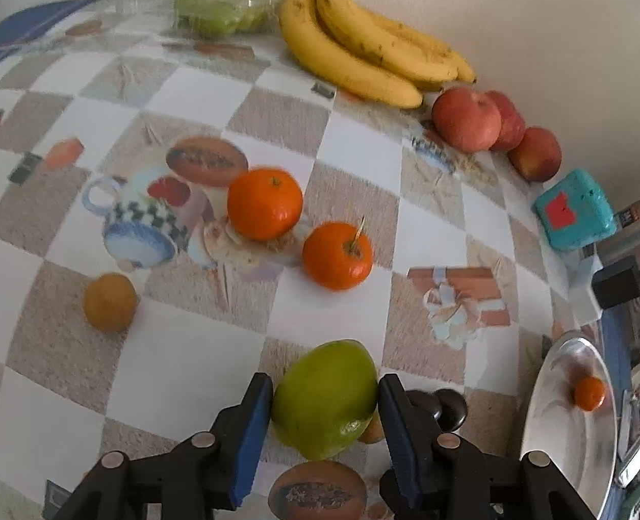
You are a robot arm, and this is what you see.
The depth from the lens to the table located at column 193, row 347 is 5.3 in.
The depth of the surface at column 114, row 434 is 4.1 in.
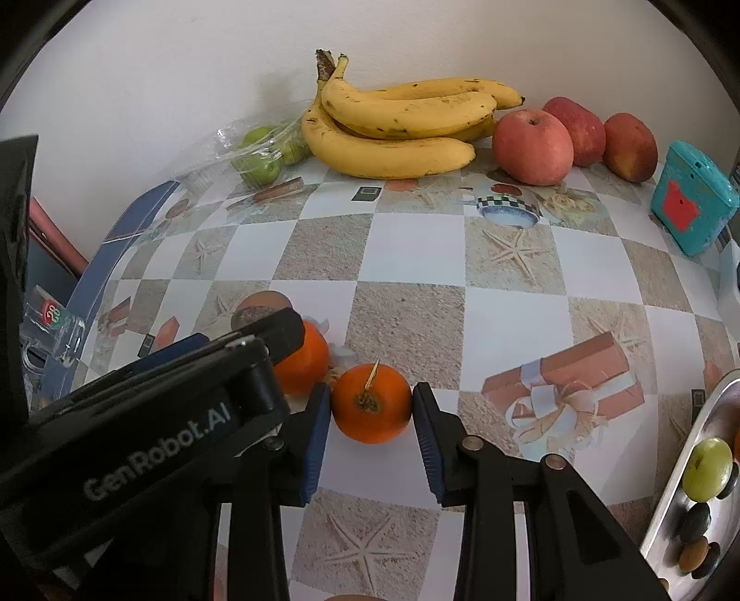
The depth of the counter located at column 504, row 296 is 6.0 in.
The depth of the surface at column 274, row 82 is 10.5 in.
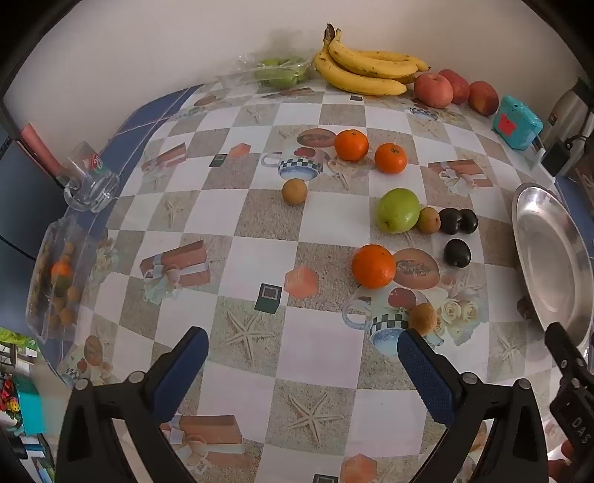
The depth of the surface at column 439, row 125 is 10.4 in.
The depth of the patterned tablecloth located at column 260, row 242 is 8.6 in.
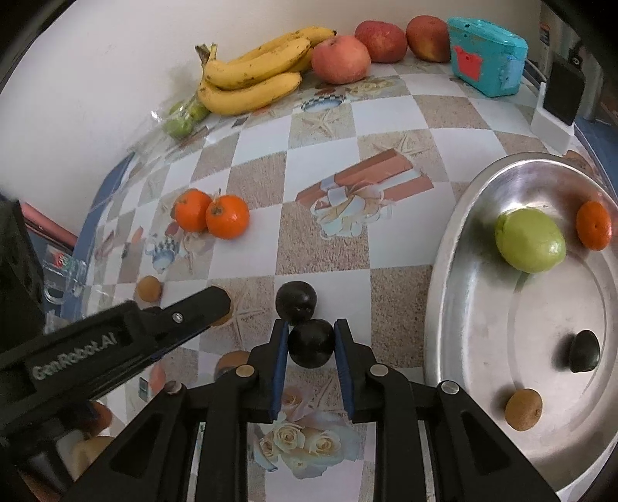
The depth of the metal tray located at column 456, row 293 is 4.2 in.
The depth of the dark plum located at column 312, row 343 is 4.6 in.
